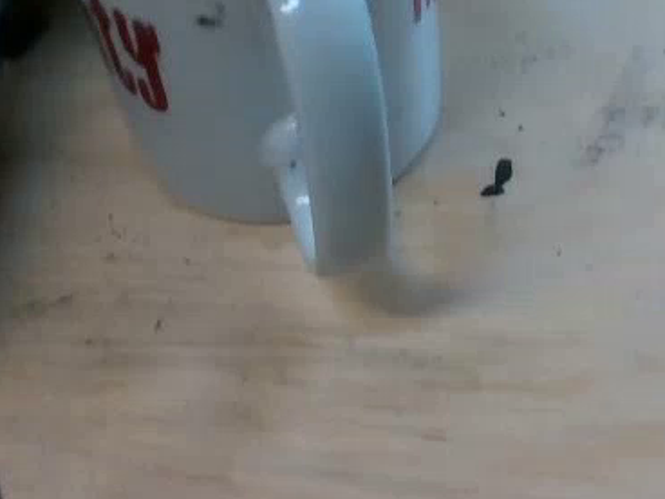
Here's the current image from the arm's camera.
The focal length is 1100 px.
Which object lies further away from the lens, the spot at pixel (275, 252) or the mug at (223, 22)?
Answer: the spot at pixel (275, 252)
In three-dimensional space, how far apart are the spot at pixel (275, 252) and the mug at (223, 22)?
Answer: 60 millimetres
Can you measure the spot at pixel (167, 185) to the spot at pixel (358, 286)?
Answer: 56 millimetres
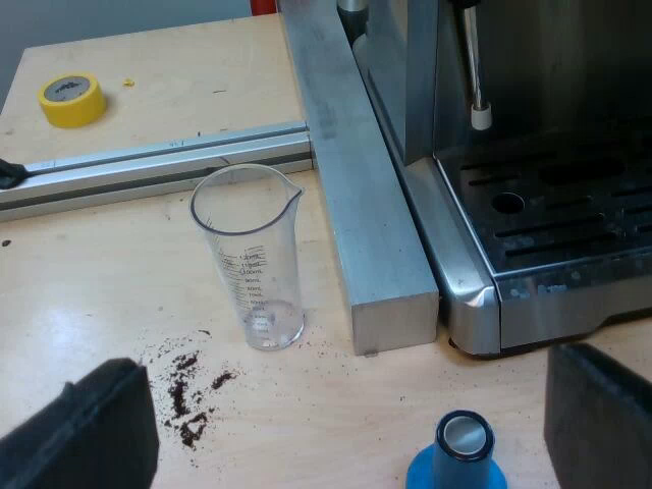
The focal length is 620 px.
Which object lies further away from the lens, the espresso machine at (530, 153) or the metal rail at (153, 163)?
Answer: the metal rail
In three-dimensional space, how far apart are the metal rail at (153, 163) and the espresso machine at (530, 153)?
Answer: 281 millimetres
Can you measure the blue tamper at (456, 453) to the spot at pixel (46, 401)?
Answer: 254 millimetres
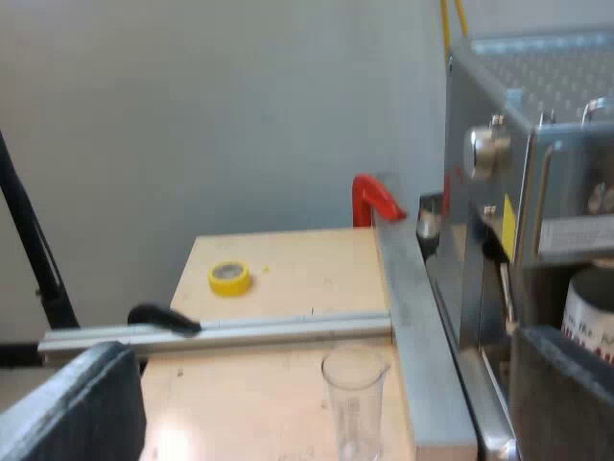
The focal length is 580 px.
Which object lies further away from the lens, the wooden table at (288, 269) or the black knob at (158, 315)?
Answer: the wooden table
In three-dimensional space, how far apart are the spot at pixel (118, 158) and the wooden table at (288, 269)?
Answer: 406 millimetres
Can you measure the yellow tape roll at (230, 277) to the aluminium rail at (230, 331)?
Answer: 125 millimetres
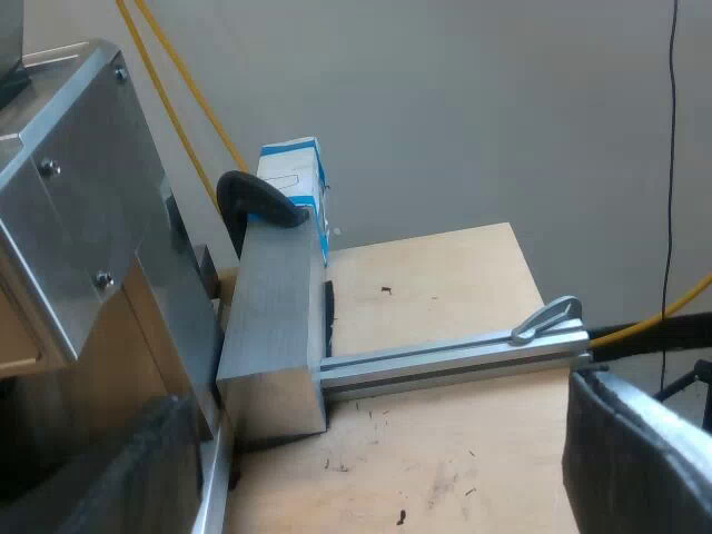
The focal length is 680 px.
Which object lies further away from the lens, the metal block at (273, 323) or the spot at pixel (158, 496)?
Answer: the metal block at (273, 323)
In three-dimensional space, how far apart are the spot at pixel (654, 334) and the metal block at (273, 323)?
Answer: 1262 millimetres
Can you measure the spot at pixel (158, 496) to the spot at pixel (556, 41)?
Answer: 1170 millimetres
